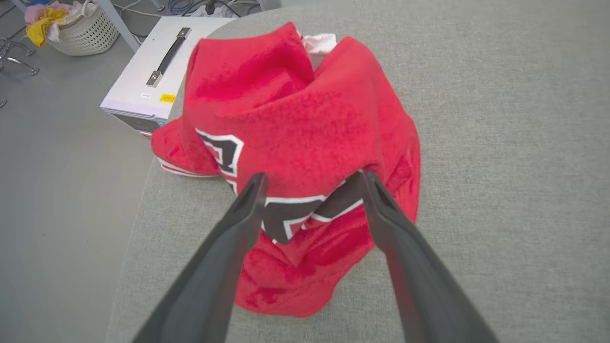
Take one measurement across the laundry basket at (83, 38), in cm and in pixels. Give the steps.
Actual size ≈ 13.7 cm
Edge pixels: (74, 21), (92, 54)
Size in the image = √((92 - 74)² + (54 - 21)²) = 38 px
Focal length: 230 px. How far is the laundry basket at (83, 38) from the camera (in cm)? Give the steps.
Depth = focal length · actual size / size in the image = 230 · 13.7 / 38 = 82.9 cm
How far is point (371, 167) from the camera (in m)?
0.116
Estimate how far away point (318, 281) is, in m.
0.156
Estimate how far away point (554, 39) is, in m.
0.210
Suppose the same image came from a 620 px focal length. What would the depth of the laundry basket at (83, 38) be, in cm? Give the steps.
Depth = focal length · actual size / size in the image = 620 · 13.7 / 38 = 223.5 cm
